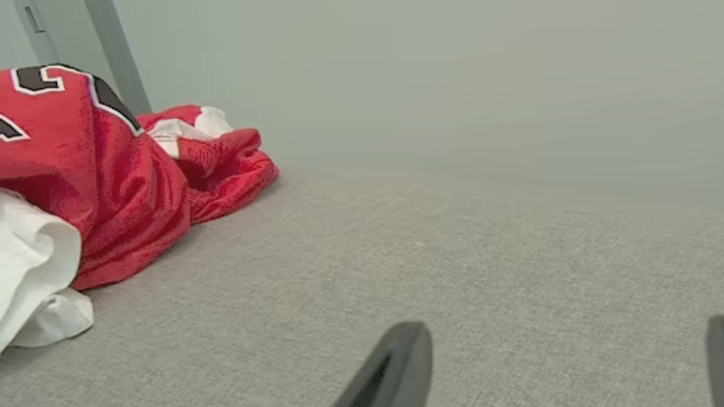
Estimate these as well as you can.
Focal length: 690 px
Give the depth of the garment at (0, 218) relative to the camera.
A. 77.3 centimeters
B. 43.6 centimeters
C. 13.8 centimeters
D. 24.5 centimeters
Answer: B
Looking at this photo, what's the depth of the surface at (55, 51)?
A. 201.1 centimeters
B. 114.3 centimeters
Answer: B
How far off is the surface at (396, 188) from whoever took this picture?
A. 27.7 centimeters
B. 53.2 centimeters
Answer: B
For the surface at (301, 358) and the surface at (414, 4), whose distance to the camera is larger?
A. the surface at (301, 358)
B. the surface at (414, 4)
Answer: B
